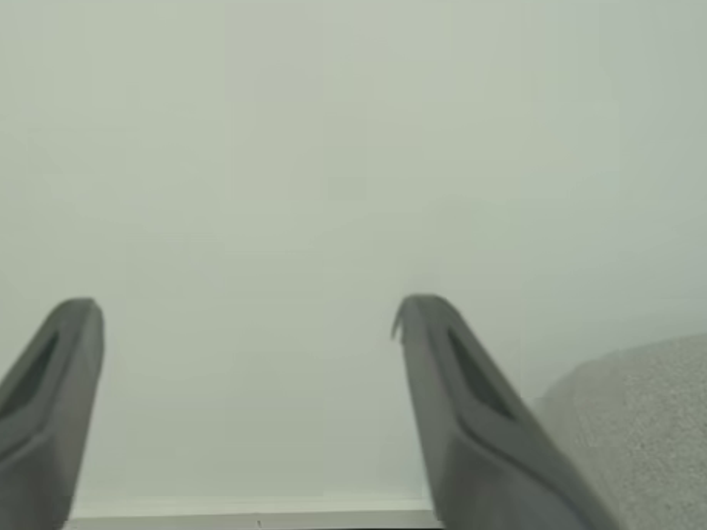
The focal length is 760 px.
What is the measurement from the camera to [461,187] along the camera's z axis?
0.620 meters

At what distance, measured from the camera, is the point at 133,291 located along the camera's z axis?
2.154ft

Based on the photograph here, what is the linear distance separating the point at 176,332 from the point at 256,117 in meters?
0.213

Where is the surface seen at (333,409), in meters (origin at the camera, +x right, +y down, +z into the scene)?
(-0.020, 0.133, 0.713)

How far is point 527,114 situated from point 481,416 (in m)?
0.532

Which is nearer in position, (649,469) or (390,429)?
(649,469)

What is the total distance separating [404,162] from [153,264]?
22.9 centimetres

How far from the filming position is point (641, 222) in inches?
25.00

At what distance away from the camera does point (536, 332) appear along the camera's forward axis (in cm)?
67.6

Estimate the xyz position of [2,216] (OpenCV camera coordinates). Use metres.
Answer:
(-0.304, -0.042, 0.624)

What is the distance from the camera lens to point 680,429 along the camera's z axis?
0.422 m

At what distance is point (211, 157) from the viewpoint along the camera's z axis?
1.984 feet

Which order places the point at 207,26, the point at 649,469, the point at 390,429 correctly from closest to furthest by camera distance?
the point at 649,469, the point at 207,26, the point at 390,429

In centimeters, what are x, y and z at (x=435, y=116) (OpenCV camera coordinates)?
(6.0, -11.3, 59.4)

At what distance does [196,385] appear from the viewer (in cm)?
70.0

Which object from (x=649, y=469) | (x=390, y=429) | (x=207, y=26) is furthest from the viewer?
(x=390, y=429)

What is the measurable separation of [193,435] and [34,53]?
38.1cm

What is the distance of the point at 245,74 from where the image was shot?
22.67 inches

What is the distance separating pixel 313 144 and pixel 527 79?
6.42 inches

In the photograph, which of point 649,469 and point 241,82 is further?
point 241,82

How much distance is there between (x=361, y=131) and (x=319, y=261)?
0.116m

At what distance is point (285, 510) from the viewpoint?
2.511 feet

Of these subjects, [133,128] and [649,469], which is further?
[133,128]
